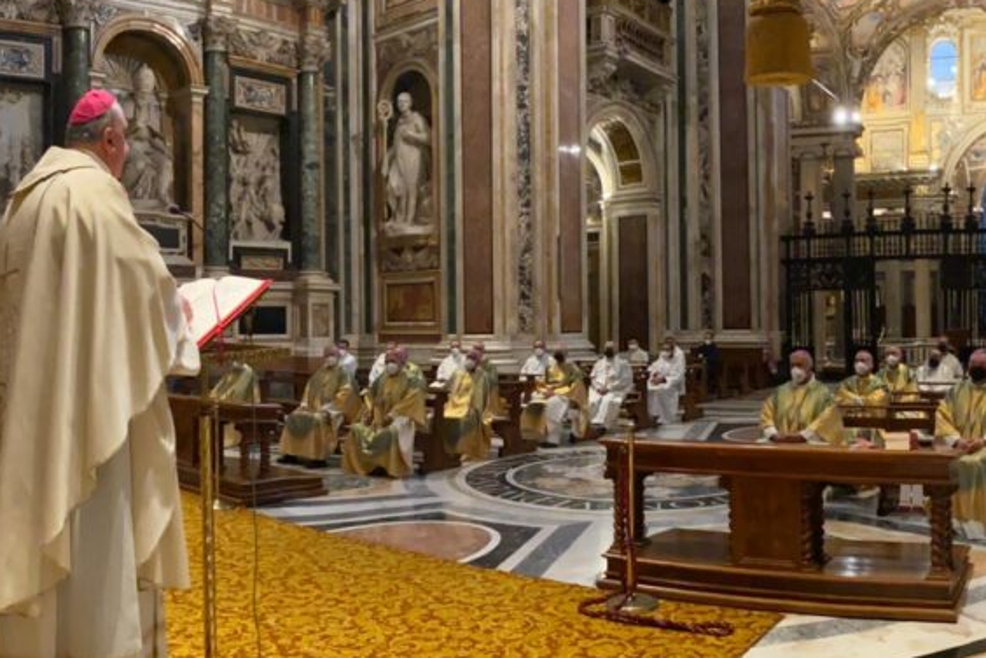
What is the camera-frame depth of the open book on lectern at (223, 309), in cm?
294.1
